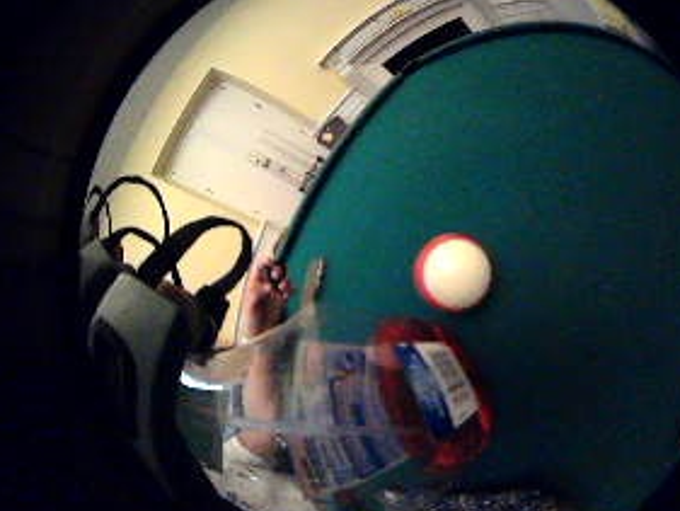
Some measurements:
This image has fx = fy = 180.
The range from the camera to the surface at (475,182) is 0.162 m.
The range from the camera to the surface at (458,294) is 0.101 m.
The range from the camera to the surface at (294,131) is 2.089 m.
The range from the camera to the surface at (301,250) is 0.624 m.
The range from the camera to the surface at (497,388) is 0.078 m.
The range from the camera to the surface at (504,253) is 0.114 m.
